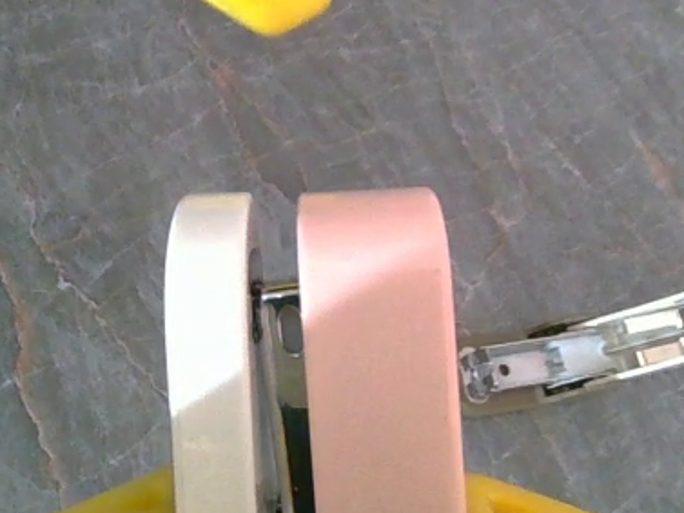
**Question:** Distance, the spot at [109, 289] to the stapler near [343, 359] in centimeters?
**Answer:** 16.0

**Question:** Distance, the spot at [463, 22] to the spot at [543, 80] in centimeters?
**Answer:** 4.6

**Question:** Distance, the spot at [48, 345] to the spot at [247, 162] in centimeters?
**Answer:** 9.2

**Question:** Distance, the spot at [539, 200] to the spot at [380, 412] in centimeters?
**Answer:** 24.3

**Question:** camera to the stapler near [343, 359] distance pls
(Unit: centimeters)
**Answer:** 7.2

**Question:** Tell me which of the spot at [48, 345] and the spot at [539, 200] is more distant from the lens.
**Answer:** spot at [539, 200]

